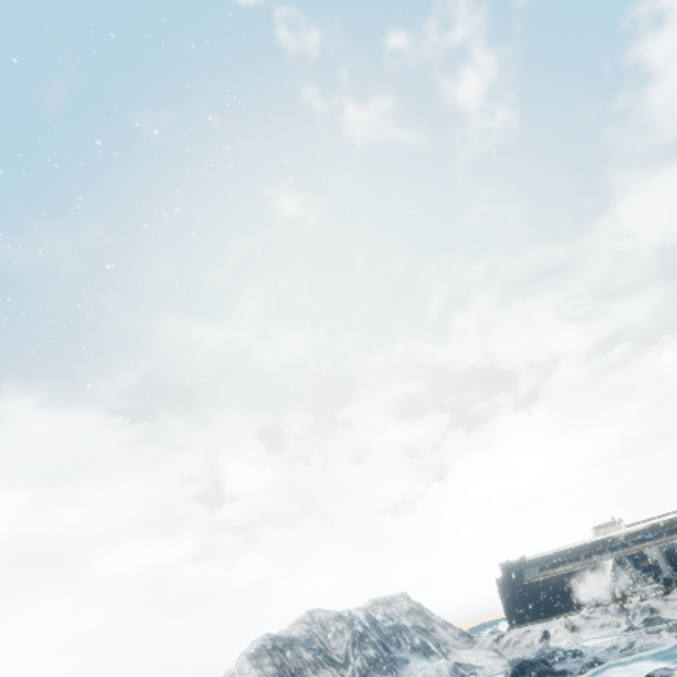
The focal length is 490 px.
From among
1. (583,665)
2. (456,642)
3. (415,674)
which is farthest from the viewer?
(456,642)

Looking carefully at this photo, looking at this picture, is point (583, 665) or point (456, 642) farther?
point (456, 642)

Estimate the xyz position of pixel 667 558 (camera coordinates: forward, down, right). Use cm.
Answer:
(3003, 1547, 2289)

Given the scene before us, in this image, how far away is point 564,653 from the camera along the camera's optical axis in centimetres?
2239

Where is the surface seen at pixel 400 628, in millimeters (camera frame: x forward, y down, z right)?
(30548, 19761, 4303)

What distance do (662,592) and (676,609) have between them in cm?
390

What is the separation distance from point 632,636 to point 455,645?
12894 mm

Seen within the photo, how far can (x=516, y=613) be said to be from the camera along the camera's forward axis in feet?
115

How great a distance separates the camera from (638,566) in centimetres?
3622

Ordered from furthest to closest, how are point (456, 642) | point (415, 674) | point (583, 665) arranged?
point (456, 642) > point (415, 674) > point (583, 665)

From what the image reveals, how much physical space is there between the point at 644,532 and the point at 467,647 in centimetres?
1580

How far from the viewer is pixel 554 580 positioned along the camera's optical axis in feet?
112

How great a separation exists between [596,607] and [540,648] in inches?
520

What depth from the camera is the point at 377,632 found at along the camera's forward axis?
99.0 feet

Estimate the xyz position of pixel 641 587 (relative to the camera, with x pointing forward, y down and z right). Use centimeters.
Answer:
(3536, 2059, 2484)

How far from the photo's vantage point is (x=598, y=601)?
32.0 meters

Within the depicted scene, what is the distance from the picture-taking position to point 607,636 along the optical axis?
25828mm

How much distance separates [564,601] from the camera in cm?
3315

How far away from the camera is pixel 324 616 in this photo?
33137 mm

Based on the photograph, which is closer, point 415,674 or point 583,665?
point 583,665

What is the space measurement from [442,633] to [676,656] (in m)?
19.0

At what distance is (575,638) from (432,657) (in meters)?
8.88
